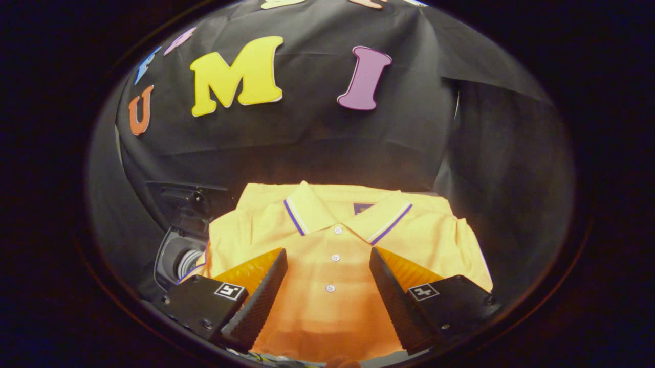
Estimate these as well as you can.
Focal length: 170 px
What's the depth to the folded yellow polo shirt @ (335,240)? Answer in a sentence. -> The folded yellow polo shirt @ (335,240) sits about 6.4 inches away.
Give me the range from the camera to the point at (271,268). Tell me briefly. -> 4.1 inches.
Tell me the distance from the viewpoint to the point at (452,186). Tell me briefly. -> 20.3 inches.
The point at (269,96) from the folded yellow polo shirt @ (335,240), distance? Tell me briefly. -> Approximately 19.5 inches.
